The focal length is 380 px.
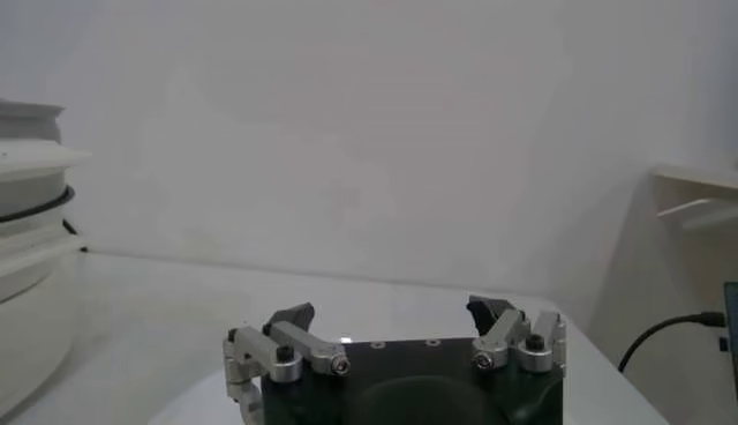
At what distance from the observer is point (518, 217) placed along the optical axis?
54.5cm

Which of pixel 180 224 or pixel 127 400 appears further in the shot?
pixel 180 224

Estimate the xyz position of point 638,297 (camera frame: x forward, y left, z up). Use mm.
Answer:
(558, -395, -115)

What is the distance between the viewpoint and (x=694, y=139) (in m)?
0.502

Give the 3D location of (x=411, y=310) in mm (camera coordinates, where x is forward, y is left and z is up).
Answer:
(500, -51, -119)

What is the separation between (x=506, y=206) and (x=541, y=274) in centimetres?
11.9

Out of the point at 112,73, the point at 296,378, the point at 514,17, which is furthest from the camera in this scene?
the point at 112,73

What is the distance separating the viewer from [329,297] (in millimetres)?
518

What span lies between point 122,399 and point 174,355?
0.064 m

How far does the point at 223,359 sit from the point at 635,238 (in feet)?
1.839

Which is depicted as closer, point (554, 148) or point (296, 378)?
point (296, 378)

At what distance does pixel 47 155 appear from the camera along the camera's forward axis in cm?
24.0

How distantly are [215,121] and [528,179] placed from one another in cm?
45.1

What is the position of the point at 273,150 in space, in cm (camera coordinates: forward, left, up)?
(54.5, 14.1, 9.9)

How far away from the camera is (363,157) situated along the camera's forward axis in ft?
1.768

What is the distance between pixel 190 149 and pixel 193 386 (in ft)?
1.161

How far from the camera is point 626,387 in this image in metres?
0.372

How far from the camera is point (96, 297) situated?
17.97 inches

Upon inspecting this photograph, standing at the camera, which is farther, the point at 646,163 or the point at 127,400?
the point at 646,163

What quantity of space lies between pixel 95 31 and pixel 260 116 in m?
0.251

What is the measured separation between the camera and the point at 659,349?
555mm

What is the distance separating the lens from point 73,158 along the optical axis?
0.829 ft

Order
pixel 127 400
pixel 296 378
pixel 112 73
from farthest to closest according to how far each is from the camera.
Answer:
pixel 112 73
pixel 127 400
pixel 296 378
